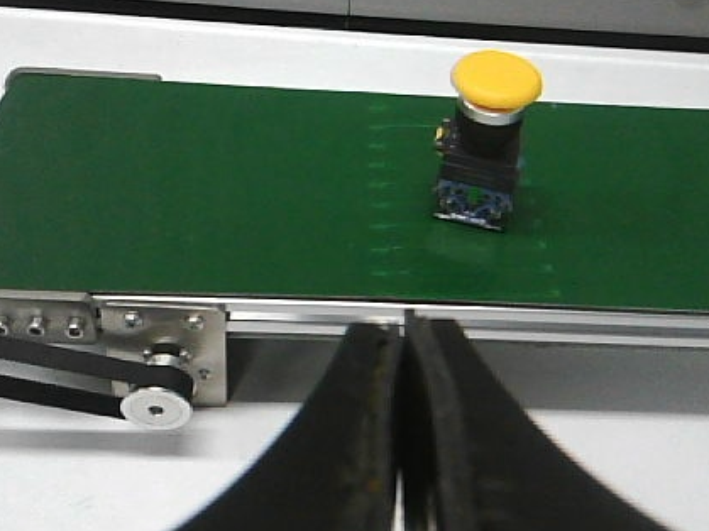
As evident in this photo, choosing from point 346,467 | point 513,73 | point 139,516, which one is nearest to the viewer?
point 346,467

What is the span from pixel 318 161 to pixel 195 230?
0.073 meters

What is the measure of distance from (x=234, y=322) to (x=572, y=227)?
16.0 cm

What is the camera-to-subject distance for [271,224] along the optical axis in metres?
0.376

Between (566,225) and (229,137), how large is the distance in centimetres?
17.1

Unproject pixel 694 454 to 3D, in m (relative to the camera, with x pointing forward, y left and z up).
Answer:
(0.385, -0.156, -0.086)

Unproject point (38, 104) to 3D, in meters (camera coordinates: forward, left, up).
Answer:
(0.424, 0.159, 0.082)

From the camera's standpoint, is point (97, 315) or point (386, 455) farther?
point (97, 315)

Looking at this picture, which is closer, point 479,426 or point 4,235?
point 479,426

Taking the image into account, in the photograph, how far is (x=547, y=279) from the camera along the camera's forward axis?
36.0cm

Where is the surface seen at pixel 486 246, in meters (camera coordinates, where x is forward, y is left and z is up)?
(0.372, -0.059, 0.009)

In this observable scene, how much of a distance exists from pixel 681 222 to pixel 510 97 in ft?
0.404

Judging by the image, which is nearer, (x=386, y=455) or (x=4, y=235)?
(x=386, y=455)

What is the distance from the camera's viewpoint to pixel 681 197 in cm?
40.1

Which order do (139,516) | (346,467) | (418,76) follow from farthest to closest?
(418,76) > (139,516) > (346,467)

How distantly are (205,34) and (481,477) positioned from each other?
574 millimetres

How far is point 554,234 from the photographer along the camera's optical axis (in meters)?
0.378

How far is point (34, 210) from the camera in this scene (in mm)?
373

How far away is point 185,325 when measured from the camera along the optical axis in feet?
1.152

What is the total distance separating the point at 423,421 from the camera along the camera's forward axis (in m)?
0.100

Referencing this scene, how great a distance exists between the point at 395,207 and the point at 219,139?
0.097 metres

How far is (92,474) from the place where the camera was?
1.201 ft

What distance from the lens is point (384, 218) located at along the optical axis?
0.381m
